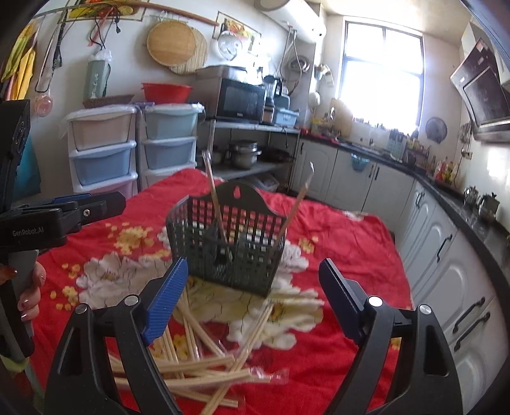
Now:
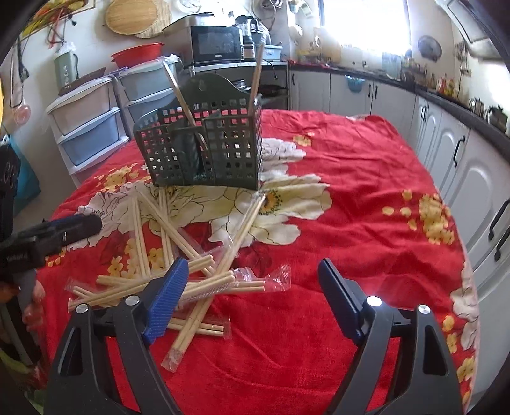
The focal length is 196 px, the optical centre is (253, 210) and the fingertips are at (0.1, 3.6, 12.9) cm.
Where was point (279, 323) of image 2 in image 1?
[276, 401]
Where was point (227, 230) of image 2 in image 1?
[241, 332]
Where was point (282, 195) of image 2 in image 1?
[286, 308]
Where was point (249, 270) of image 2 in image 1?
[260, 369]
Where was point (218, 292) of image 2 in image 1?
[237, 382]
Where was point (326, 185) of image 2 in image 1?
[321, 302]
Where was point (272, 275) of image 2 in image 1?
[276, 373]
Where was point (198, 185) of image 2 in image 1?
[218, 285]
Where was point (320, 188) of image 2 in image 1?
[316, 305]
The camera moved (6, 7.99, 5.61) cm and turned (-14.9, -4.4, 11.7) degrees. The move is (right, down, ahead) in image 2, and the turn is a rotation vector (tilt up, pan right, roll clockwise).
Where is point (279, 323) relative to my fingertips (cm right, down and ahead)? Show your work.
In image 1: (276, 401)
Lens distortion: too large to triangulate
Depth ≈ 13.4 cm
Right of the camera ≈ 2.0 cm
Down from the camera ≈ 8.8 cm
From the fingertips = (right, down, depth) - fingertips = (2.0, 8.8, 13.4) - (0.1, 3.6, 12.9) = (1.9, 5.2, 0.5) cm
Would closing now pinch that exact spot? no
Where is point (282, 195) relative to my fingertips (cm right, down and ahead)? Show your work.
In image 1: (286, 308)
Lens distortion: too large to triangulate
Depth ≈ 24.3 cm
Right of the camera = (x - centre x) × depth / focal length = (282 - 253) × 24.3 / 196 = 3.6 cm
Down from the camera = (y - centre y) × depth / focal length = (195 - 210) × 24.3 / 196 = -1.9 cm
From the fingertips = (right, down, depth) - fingertips = (3.6, -1.9, 24.3) - (0.1, 3.6, 12.9) = (3.5, -5.5, 11.4) cm
Would closing now pinch that exact spot? no
